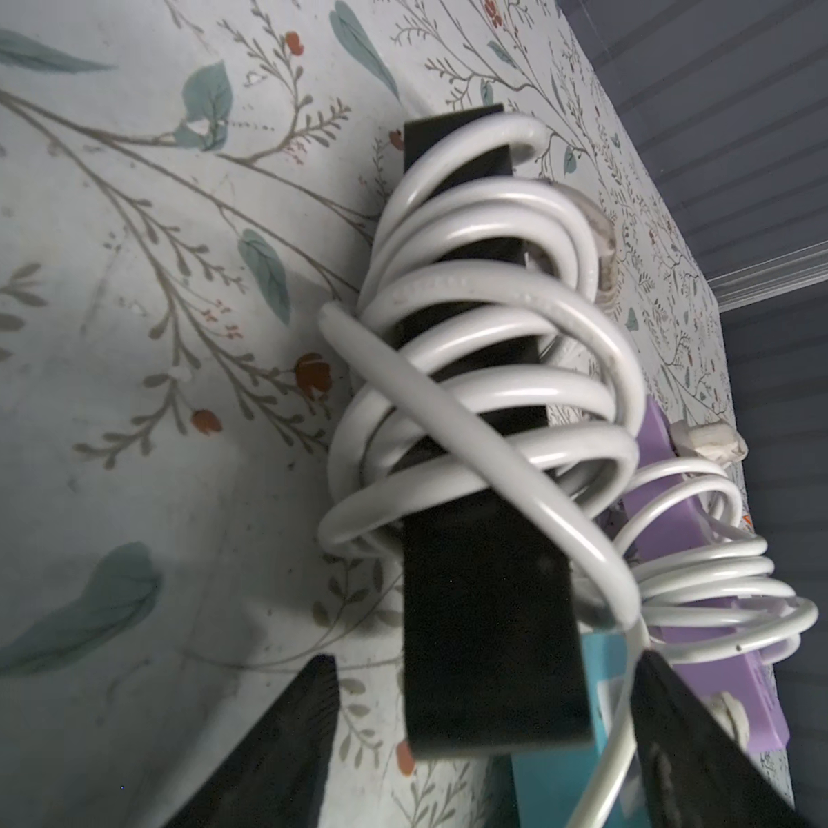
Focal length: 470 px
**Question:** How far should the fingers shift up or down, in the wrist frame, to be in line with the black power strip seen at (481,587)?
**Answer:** 2.7 cm up

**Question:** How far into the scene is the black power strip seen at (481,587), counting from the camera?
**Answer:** 8.0 cm

